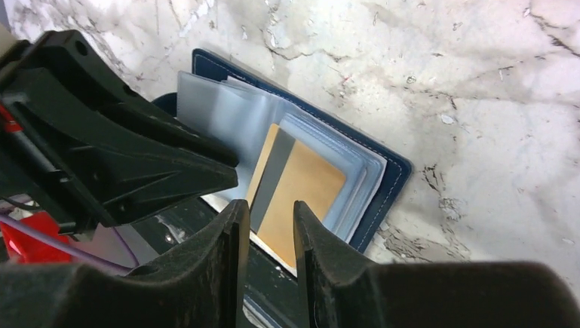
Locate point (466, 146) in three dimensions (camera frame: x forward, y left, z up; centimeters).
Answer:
(14.2, -7.6, 0.7)

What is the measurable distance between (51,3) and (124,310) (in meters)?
0.454

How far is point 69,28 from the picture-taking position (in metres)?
0.354

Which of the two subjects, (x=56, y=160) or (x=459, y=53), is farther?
(x=56, y=160)

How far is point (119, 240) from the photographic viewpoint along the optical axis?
442 millimetres

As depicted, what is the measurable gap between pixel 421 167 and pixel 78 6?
36.3 centimetres

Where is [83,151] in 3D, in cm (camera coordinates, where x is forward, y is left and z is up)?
(16.7, 10.8, 0.6)

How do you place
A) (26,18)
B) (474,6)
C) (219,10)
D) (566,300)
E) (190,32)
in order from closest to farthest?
(566,300) < (474,6) < (219,10) < (190,32) < (26,18)

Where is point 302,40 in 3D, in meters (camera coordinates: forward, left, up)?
(0.175, -0.007, 0.066)

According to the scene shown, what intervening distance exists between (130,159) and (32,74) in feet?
0.194

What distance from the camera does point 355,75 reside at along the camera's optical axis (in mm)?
163

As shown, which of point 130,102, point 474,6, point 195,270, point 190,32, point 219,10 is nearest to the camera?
point 195,270

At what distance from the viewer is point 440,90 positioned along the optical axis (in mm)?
142

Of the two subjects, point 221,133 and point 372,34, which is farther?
point 221,133

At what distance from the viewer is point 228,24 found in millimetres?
205

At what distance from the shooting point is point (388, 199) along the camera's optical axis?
0.170 meters

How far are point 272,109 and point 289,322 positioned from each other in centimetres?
17.7

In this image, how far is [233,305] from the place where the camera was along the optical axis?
104mm

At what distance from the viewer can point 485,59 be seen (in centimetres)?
12.8

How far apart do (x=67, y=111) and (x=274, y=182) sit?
0.116m

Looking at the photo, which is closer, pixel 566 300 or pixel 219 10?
pixel 566 300

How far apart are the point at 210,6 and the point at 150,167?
11.1 centimetres

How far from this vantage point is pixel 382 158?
0.164 m
